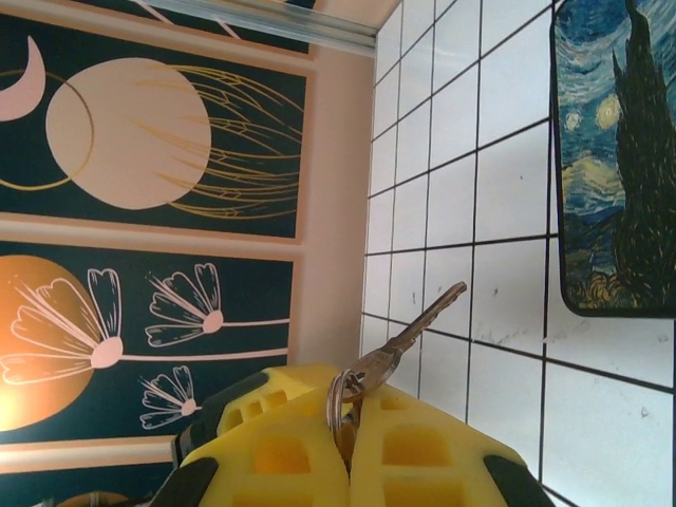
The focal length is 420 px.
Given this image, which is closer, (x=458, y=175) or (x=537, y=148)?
(x=537, y=148)

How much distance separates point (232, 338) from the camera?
28.67 inches

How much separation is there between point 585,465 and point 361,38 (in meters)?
0.769

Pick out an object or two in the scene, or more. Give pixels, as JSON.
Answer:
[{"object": "key", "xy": [423, 322]}]

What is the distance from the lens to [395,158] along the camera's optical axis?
2.092 ft

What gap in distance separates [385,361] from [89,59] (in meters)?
0.793

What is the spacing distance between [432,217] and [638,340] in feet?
0.942

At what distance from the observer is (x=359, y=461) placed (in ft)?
0.205

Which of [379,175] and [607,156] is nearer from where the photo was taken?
[607,156]

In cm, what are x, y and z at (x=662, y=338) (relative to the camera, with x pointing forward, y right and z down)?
(25.1, 19.8, 4.9)

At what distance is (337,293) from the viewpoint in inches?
30.81

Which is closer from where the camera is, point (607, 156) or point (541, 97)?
point (607, 156)

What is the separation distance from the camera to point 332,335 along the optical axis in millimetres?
779

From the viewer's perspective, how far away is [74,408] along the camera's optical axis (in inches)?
25.58

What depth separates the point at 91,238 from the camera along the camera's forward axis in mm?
665

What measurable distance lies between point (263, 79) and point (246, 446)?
786 mm

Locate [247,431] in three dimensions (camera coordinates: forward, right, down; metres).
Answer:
(0.072, -0.016, 0.030)

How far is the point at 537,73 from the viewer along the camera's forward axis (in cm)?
36.5
